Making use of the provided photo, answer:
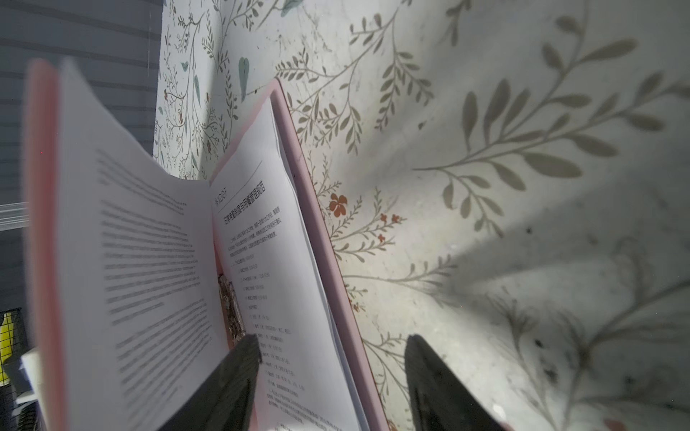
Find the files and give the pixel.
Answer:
(268, 261)

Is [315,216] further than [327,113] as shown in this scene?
Yes

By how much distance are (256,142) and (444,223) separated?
154 millimetres

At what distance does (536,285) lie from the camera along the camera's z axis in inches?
3.12

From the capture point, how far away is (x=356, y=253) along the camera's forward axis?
13.7 cm

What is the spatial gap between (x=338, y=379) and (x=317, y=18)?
0.21m

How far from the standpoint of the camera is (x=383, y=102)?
0.11 m

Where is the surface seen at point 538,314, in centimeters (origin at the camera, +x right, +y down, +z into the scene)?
(6.8, 3.2, 8.0)

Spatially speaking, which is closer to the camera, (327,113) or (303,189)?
(327,113)

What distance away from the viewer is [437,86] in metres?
0.09

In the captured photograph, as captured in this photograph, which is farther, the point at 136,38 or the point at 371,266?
the point at 136,38

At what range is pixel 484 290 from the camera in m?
0.09

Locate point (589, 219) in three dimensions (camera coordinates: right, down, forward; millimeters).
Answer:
(72, 3, 68)

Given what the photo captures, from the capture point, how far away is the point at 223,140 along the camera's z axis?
0.812 feet

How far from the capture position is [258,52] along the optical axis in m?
0.17

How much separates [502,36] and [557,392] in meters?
0.11

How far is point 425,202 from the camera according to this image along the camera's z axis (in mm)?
102

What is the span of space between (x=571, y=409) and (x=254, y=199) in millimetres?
212
